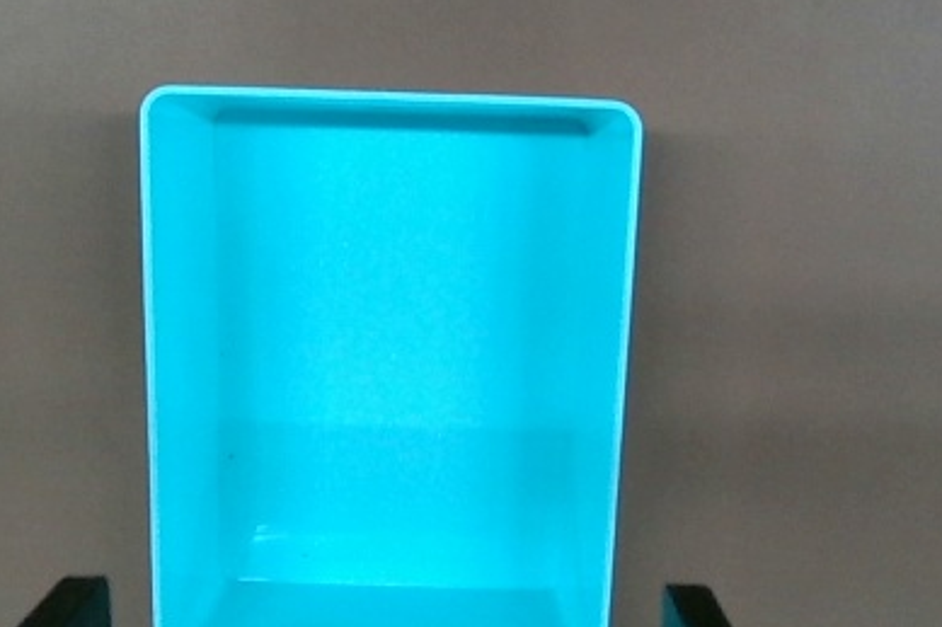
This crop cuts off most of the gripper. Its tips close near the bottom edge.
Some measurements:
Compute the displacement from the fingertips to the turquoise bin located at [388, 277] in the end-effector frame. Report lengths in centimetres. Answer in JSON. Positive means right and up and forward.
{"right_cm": -2.6, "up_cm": 0.5, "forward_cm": 40.0}
